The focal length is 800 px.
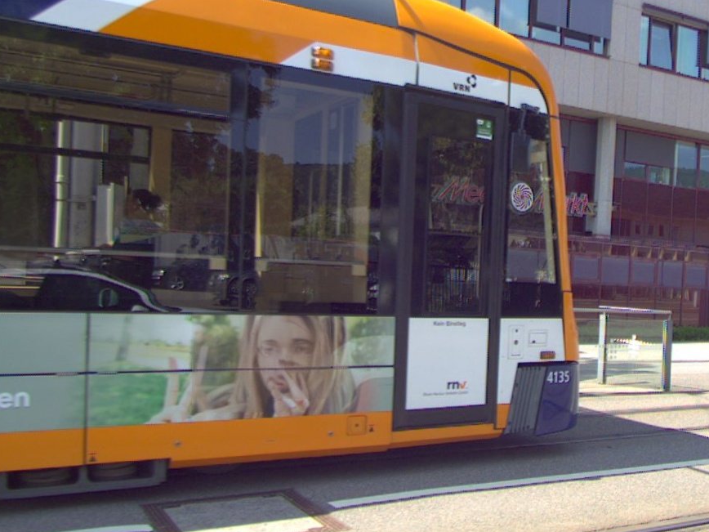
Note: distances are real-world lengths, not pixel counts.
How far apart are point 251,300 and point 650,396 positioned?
6123 mm

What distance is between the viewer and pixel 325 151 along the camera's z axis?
7362 mm

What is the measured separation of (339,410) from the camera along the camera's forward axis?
5.14 meters

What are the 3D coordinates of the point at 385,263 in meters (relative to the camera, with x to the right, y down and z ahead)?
(0.25, -0.02, 6.06)

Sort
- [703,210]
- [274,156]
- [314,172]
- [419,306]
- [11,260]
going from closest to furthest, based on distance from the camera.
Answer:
[11,260] < [274,156] < [419,306] < [314,172] < [703,210]

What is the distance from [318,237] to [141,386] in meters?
3.00

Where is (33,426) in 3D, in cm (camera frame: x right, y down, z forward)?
(-168, 82, 440)

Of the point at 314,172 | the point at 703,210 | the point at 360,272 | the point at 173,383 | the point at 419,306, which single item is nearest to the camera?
the point at 173,383

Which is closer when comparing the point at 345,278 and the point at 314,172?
the point at 345,278

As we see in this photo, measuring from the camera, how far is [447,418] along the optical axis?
555 cm

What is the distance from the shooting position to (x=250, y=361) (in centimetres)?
493

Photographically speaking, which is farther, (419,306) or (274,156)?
(419,306)

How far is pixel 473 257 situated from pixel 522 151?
1331 mm

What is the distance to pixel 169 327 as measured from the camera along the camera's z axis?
4708 mm

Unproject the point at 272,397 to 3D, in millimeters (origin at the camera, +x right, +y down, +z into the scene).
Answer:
(-493, 774, 4963)

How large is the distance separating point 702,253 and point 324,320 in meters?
25.4

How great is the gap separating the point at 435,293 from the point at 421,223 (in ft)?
1.55

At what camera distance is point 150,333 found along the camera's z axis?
4.69m

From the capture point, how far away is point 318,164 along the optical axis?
294 inches

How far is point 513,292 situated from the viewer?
5880 millimetres

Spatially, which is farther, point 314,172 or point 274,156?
point 314,172

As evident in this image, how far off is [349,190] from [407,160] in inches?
55.2

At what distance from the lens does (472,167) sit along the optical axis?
7.22 meters
